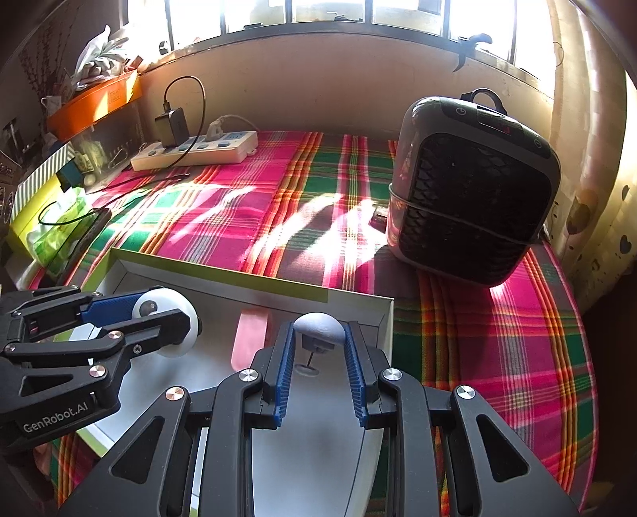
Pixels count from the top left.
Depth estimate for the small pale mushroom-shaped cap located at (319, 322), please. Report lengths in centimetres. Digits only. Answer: 11.0
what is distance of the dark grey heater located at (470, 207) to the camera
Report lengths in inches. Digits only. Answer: 5.0
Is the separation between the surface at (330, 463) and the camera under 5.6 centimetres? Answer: No.
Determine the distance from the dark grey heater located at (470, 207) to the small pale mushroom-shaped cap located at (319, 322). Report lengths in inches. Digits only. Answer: 4.5
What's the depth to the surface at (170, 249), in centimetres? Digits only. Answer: 20.9
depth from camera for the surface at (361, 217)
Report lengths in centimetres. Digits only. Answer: 23.4
